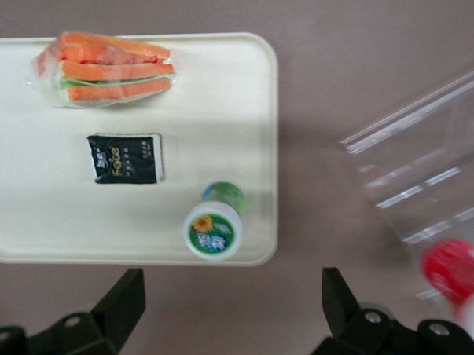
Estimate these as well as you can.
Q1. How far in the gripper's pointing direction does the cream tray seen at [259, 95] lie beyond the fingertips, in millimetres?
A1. 190mm

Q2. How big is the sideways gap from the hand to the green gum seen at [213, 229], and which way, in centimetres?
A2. Left by 2.9cm

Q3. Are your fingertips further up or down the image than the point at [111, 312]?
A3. Up

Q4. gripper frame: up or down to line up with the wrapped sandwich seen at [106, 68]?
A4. Up

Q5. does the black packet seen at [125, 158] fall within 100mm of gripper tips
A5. No

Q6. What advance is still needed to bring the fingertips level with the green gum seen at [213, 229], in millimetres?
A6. 124mm

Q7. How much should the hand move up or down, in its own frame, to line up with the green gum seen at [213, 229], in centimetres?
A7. Down by 2.1cm

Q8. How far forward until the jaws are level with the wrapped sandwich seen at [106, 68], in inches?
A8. 4.4in

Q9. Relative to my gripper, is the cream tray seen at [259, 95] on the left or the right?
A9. Right

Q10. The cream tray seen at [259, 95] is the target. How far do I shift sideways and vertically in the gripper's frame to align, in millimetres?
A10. Right by 14mm, up by 108mm

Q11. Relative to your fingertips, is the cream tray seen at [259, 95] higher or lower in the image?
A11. Higher

